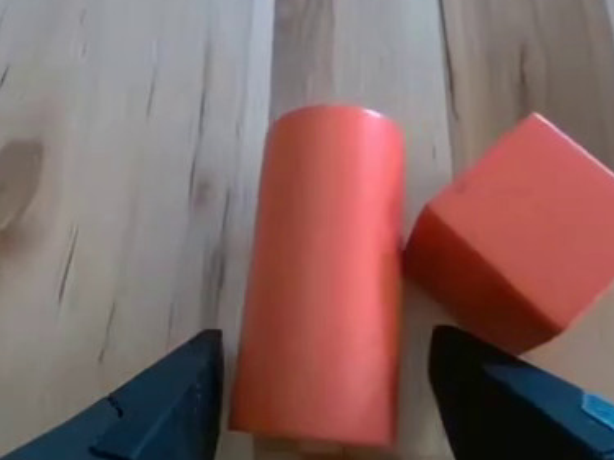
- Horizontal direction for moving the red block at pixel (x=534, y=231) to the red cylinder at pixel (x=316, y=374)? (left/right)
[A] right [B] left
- [B]
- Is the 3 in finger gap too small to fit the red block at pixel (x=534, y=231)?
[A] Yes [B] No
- [B]
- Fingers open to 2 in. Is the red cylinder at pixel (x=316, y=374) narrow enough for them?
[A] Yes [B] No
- [A]
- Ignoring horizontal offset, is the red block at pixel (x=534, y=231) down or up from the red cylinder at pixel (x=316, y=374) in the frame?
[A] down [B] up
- [B]
